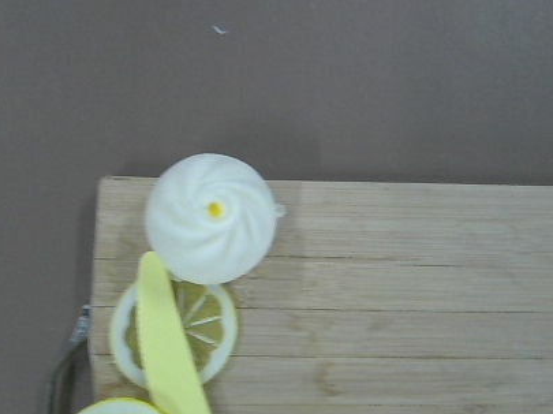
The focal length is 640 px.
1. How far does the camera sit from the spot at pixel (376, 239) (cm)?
31.8 cm from the camera.
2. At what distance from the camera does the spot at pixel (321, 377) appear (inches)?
It's roughly 12.1 in from the lens.
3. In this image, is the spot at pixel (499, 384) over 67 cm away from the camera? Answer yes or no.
No.
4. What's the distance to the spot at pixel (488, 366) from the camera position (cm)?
About 31.8 cm from the camera.
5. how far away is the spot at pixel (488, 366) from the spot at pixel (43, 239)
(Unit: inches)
Close to 9.0 in.
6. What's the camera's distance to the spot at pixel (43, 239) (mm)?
It's about 311 mm away.
